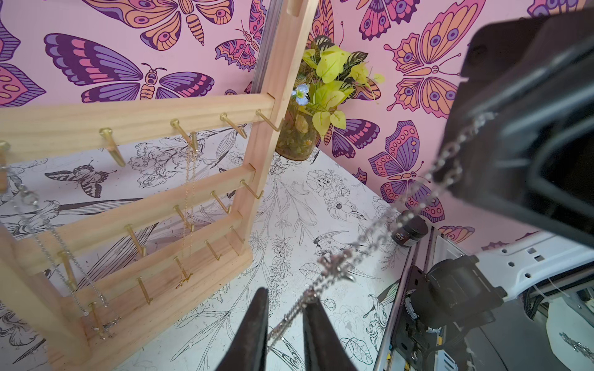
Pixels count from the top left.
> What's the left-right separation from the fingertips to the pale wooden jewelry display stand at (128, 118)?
Lining my fingers up with the pale wooden jewelry display stand at (128, 118) takes a sideways move of 0.100 m left.
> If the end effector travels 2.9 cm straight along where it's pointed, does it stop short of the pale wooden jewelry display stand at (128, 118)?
Yes
